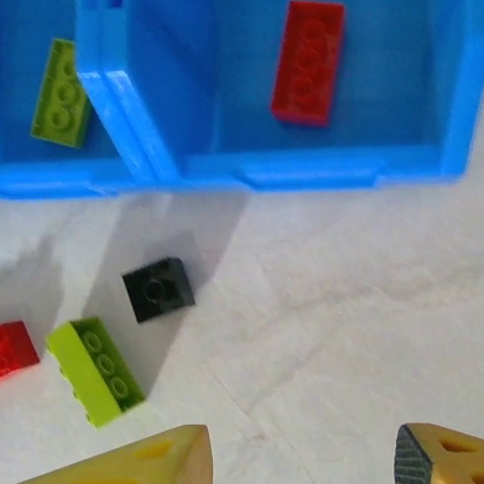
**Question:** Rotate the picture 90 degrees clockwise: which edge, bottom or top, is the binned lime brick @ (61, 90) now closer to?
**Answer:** top

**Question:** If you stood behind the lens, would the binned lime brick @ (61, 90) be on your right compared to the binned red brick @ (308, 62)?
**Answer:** no

